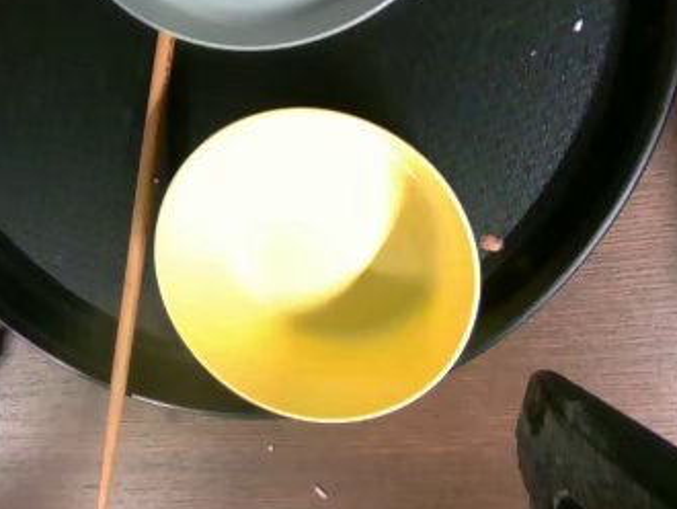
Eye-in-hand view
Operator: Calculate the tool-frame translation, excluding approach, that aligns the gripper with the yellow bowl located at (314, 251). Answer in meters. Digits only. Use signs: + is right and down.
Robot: [0.025, 0.084]
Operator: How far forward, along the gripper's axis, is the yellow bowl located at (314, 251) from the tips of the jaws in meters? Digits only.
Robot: 0.172
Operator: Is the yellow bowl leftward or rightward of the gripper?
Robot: right
